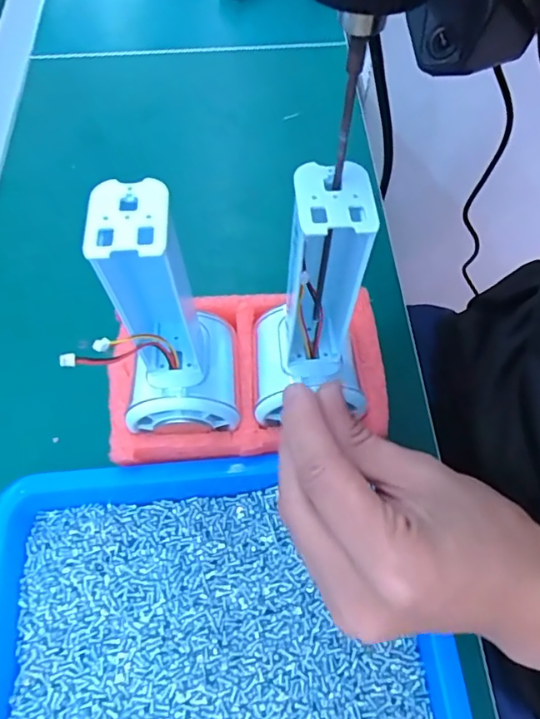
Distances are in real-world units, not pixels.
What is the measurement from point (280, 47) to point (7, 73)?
44.0 cm

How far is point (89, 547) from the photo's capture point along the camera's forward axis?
265 millimetres

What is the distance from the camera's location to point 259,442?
10.19 inches

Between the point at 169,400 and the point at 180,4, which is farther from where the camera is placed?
the point at 180,4

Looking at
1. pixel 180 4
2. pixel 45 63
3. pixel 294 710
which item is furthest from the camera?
pixel 180 4

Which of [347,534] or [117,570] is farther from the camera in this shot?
[117,570]

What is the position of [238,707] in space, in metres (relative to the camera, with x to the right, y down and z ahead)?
(-0.014, 0.156, 0.231)

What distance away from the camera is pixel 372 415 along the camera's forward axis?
10.32 inches

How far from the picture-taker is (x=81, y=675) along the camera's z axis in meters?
0.242

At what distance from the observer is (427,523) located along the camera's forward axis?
0.562 ft

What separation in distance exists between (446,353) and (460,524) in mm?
294

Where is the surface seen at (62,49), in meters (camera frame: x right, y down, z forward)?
(-0.211, -0.316, 0.524)

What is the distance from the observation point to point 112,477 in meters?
0.265

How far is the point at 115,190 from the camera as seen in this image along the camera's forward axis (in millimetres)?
170

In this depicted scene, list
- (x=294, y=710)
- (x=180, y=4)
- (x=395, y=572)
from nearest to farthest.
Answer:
(x=395, y=572) → (x=294, y=710) → (x=180, y=4)

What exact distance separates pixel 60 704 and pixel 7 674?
0.029 meters

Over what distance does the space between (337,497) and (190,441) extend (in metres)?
0.111

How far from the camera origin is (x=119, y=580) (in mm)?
260

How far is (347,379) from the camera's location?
24.6cm

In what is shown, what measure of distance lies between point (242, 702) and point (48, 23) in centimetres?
63.1

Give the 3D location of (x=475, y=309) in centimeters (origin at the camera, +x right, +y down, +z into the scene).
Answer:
(17.4, -4.3, 43.5)

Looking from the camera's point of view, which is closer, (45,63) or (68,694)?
(68,694)

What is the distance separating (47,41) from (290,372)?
500 mm
